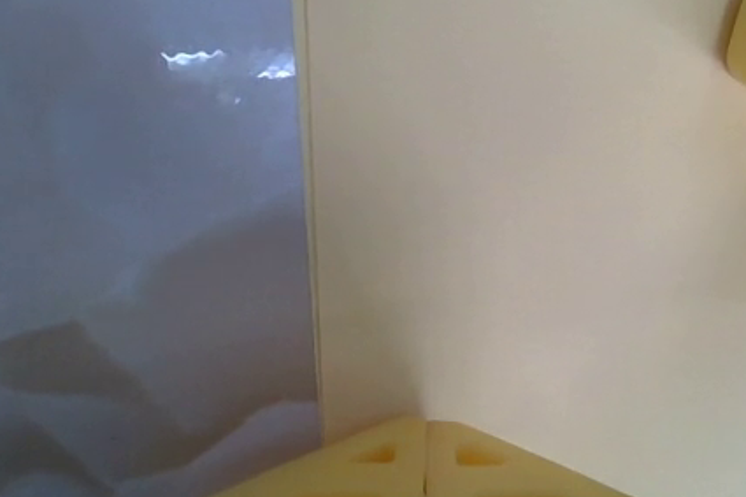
| claw alignment to the yellow paper sheet seen at 560,222 | 1.9 cm to the right; 2.7 cm up |
| distance from camera to the yellow paper sheet seen at 560,222 | 9.8 cm |
